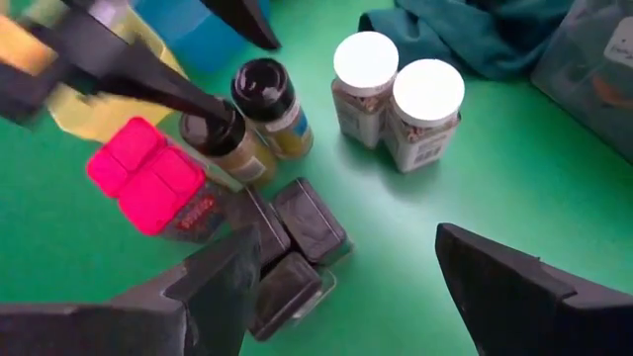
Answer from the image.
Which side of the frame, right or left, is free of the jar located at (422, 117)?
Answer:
left
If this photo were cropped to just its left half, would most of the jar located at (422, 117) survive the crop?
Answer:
no
